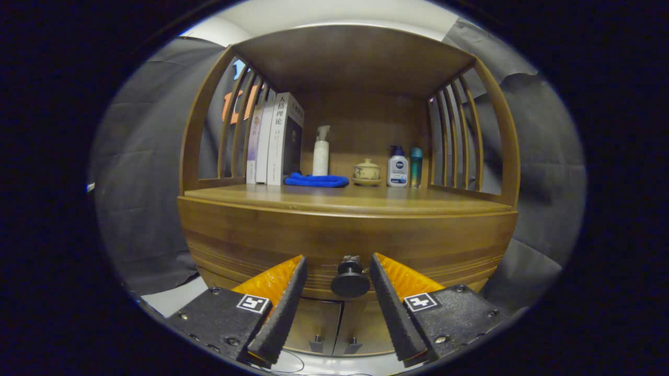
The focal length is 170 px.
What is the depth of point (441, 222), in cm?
15.8
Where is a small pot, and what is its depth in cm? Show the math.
Pixel: (366, 170)
Opposite edges: (354, 168), (379, 169)
Span in the image = √((379 - 354)² + (169 - 168)²) = 25 px
Actual span ≈ 6.9 cm
Depth = focal length · actual span / span in the image = 170 · 6.9 / 25 = 46.9 cm
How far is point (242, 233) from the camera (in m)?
0.169
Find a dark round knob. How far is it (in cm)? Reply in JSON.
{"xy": [349, 285], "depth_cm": 12.5}
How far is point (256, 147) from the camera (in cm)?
36.0
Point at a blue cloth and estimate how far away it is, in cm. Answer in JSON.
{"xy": [328, 180], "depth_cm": 37.9}
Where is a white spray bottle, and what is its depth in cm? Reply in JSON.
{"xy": [321, 147], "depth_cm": 46.8}
